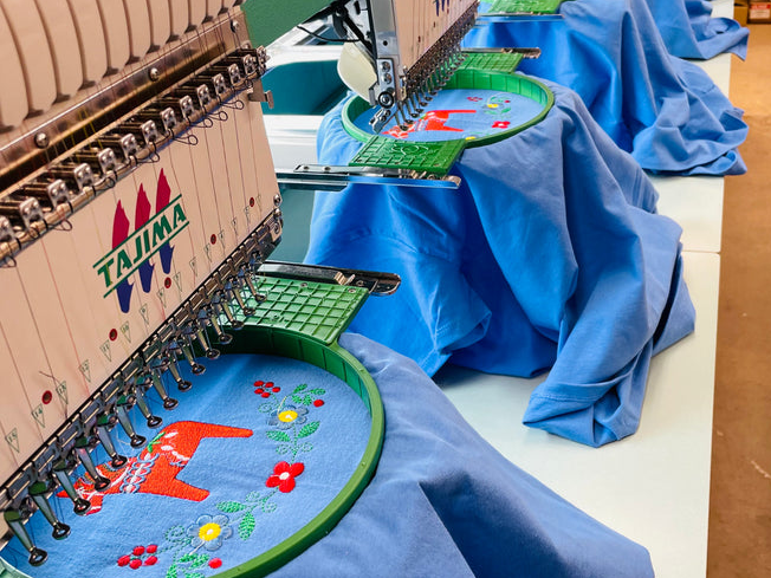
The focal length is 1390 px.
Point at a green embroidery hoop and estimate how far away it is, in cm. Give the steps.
Location: (453, 148)
Endpoints: (351, 160), (548, 89)
Span in pixels = sqrt((548 - 351)**2 + (160 - 89)**2) = 209 px
Physical span ~ 23.0 cm
Depth = focal length * physical span / span in pixels = 1390 * 23.0 / 209 = 153.0 cm
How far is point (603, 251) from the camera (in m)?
1.592
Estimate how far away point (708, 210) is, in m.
1.921
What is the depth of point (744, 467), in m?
1.864
